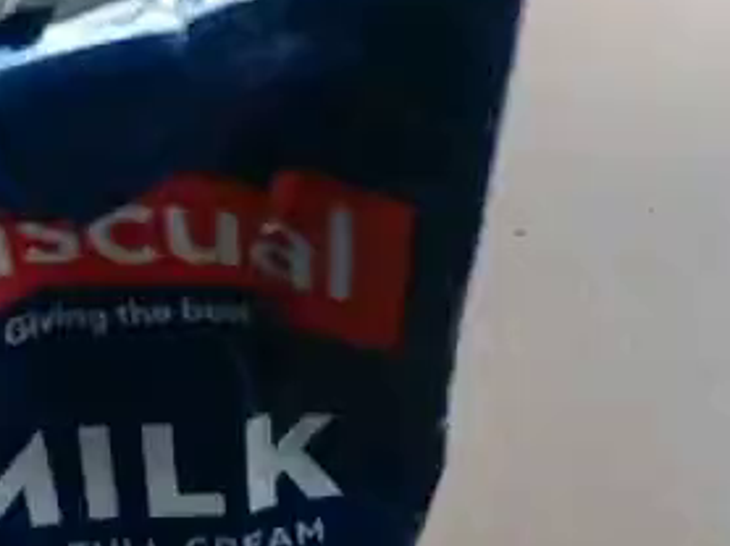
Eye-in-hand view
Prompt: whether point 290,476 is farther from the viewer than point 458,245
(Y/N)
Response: Y.

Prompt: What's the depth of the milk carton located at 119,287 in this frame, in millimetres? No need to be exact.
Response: ~94 mm.

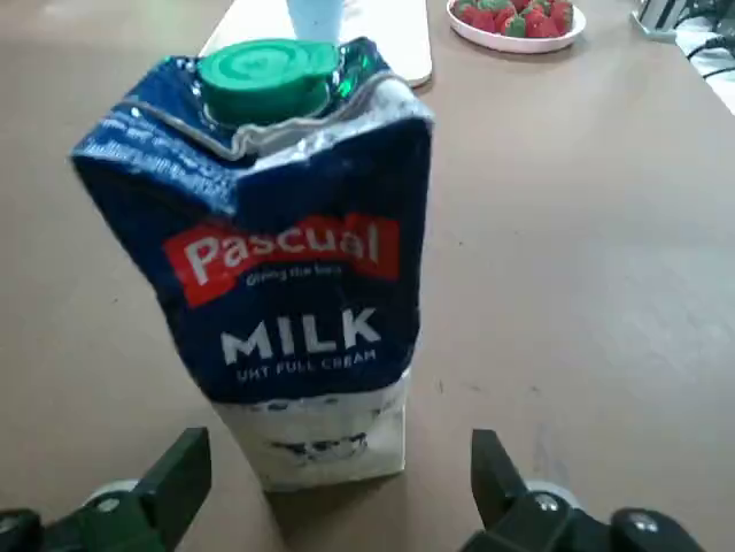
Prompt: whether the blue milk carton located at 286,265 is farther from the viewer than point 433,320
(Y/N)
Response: N.

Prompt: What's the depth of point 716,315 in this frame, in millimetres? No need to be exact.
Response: ~301 mm.

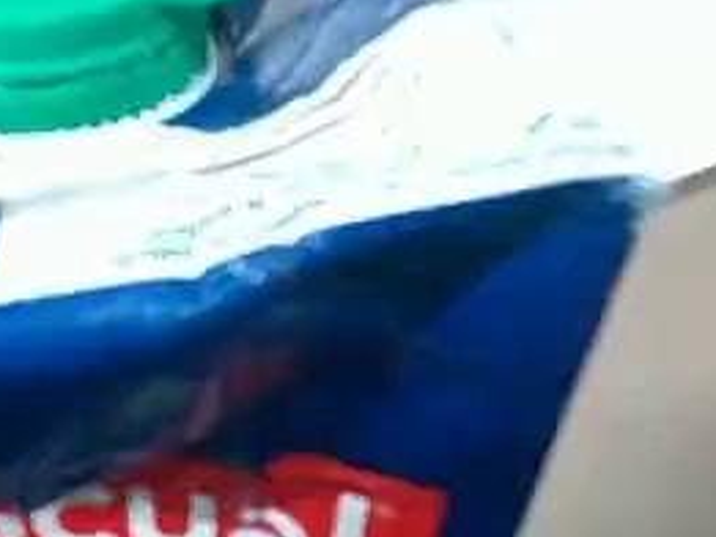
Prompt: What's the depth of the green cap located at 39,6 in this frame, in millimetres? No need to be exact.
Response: ~79 mm.

